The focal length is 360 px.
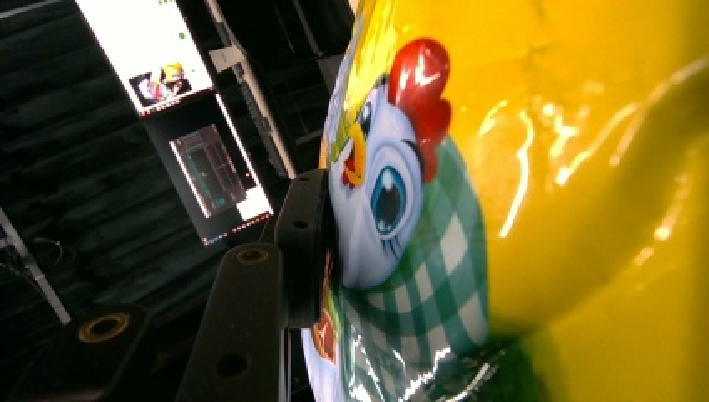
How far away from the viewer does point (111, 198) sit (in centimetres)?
188.9

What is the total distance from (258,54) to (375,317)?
49.63 inches

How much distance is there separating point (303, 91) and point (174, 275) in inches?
49.02

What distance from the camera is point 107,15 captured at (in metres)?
1.489

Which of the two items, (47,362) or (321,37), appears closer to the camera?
(47,362)

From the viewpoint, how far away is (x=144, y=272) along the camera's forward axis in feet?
6.466

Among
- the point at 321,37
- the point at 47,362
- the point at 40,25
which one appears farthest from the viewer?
the point at 40,25

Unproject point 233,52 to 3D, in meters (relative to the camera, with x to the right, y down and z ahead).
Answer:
(-0.430, -0.529, 1.290)

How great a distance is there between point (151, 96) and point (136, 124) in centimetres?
41.2

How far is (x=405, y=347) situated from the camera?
0.070 metres

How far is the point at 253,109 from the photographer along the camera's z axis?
5.105ft

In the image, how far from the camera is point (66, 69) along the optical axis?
1790 millimetres

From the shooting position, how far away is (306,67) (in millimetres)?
1955

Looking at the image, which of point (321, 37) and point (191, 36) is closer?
point (321, 37)

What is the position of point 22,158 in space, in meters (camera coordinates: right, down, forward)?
(-1.626, -0.211, 1.768)

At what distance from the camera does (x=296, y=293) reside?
9.2cm

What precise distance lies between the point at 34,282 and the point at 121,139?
2.633 feet

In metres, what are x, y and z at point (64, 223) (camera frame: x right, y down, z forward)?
(-1.476, 0.114, 1.835)

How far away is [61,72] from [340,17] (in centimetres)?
152.6

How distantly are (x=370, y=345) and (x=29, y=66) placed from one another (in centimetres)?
240.8

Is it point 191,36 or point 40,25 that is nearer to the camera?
point 191,36

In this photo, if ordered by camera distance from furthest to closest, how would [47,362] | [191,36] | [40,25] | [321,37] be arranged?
[40,25] → [191,36] → [321,37] → [47,362]

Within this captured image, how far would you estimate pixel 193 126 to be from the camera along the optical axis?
1634 millimetres
